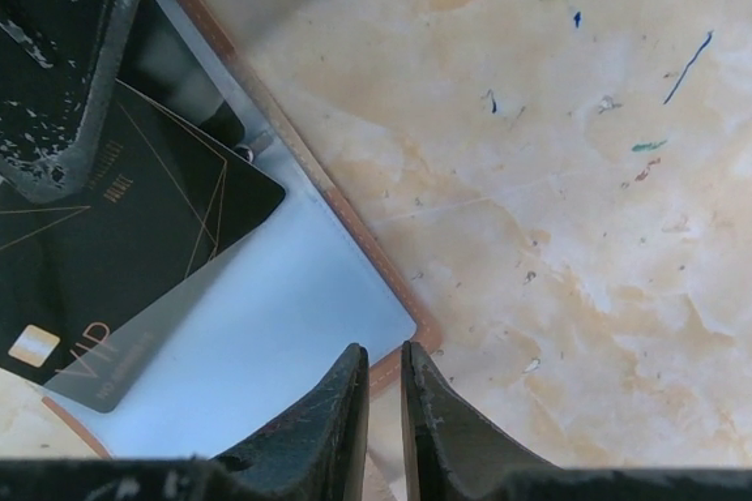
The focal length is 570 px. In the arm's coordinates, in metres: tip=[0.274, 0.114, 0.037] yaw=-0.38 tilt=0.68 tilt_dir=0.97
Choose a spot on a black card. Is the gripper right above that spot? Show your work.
Black card: at (59, 268)
Going straight down, the gripper lands at: (375, 333)
Gap right in the image ~ -0.082 m
Gap up in the image ~ 0.023 m
Image right, in the arm's axes = (cos(yaw), sin(yaw)) = (cos(-0.38), sin(-0.38)) = (0.929, -0.371)
Image up, in the arm's axes = (-sin(yaw), cos(yaw)) = (0.371, 0.929)
Move = gap right * image right + gap up * image up = -0.082 * (0.929, -0.371) + 0.023 * (0.371, 0.929) = (-0.068, 0.052) m
Goal = tip + move = (0.274, 0.114) + (-0.068, 0.052) = (0.206, 0.166) m
Length of the move = sqrt((-0.068)**2 + 0.052**2) = 0.086 m
Lined up (within 0.02 m)? 0.086 >= 0.02, so no
